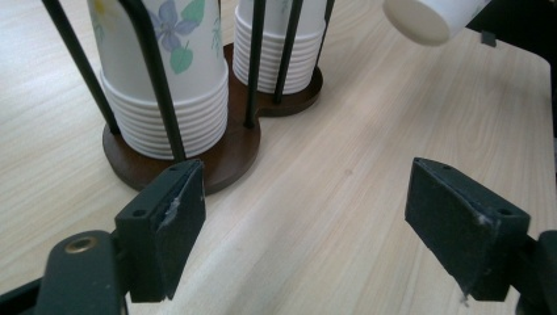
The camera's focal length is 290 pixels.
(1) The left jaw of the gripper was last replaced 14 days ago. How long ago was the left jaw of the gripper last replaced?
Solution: 14 days ago
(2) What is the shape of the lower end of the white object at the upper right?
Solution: Round
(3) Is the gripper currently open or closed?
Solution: The gripper is open.
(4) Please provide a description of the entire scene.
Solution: Two stacks of white cups, one showing a floral pattern, stand in a dark brown holder with black upright rods on a pale wood-grain surface. Another white, cup-like object is partly visible at the upper right. Two black gripper jaws appear in the foreground, with empty surface between them.
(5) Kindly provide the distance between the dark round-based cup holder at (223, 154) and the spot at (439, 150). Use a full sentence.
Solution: The distance of the dark round-based cup holder at (223, 154) from the spot at (439, 150) is about 18.7 centimetres.
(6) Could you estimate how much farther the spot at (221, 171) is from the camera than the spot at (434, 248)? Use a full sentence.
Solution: Compared with the spot at (434, 248), the spot at (221, 171) is farther from the lens by 10.2 centimetres.
